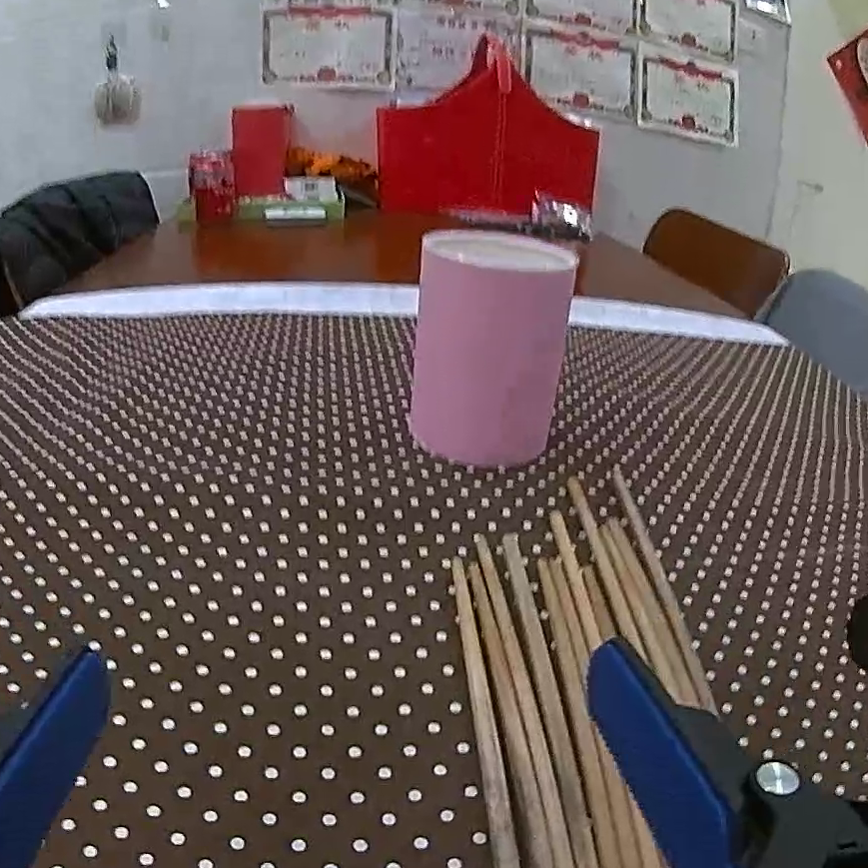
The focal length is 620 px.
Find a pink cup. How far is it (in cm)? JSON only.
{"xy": [491, 352], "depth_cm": 29.0}
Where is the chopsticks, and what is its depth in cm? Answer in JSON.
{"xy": [551, 711], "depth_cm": 18.8}
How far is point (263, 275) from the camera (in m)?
0.63
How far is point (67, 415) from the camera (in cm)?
35.9
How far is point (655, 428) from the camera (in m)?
0.36
